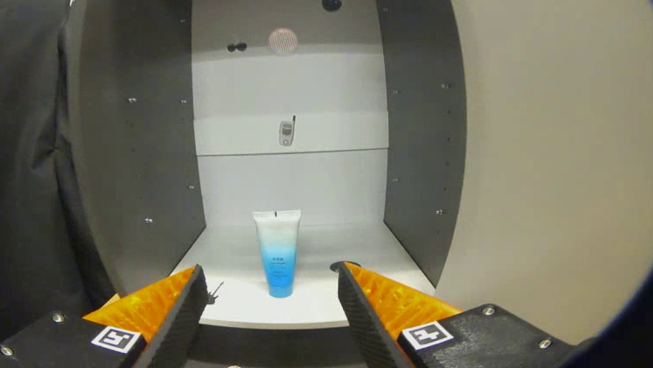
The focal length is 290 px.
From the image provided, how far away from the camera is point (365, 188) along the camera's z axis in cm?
51.1

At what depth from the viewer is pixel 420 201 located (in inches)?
14.45

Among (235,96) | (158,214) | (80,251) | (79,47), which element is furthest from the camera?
(80,251)

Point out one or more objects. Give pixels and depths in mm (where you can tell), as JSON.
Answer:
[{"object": "small fitting", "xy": [286, 131], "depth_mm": 465}, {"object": "cabinet door", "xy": [548, 155]}, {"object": "tube", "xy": [277, 253], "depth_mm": 287}]

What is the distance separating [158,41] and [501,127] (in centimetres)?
40.5

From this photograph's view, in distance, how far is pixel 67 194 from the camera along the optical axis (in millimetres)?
628

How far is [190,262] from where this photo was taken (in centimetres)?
37.0

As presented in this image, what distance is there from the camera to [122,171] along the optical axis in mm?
232

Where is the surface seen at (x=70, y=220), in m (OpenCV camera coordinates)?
(-0.813, 0.175, 0.645)

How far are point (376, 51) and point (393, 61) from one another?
0.064 meters

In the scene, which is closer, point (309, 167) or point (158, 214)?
point (158, 214)

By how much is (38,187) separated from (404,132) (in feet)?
3.298

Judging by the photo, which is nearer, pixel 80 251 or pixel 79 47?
pixel 79 47

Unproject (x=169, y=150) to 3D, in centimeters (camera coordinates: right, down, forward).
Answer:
(-21.4, -4.9, 34.6)

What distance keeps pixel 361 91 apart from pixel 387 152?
5.07 inches

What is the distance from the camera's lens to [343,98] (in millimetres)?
462

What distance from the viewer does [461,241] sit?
248 millimetres

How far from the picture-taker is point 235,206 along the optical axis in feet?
1.620
